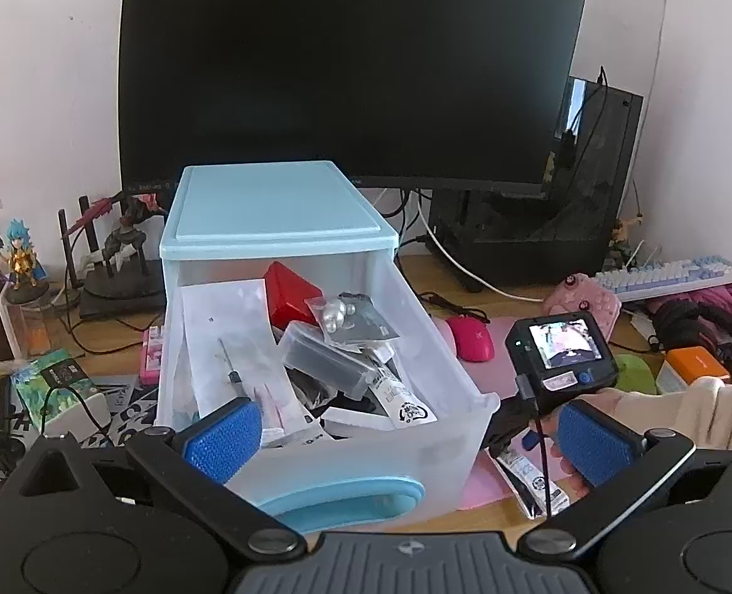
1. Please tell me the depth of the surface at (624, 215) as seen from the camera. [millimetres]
1070 mm
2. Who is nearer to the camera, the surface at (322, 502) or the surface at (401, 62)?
the surface at (322, 502)
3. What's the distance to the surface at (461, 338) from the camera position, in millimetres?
725 mm
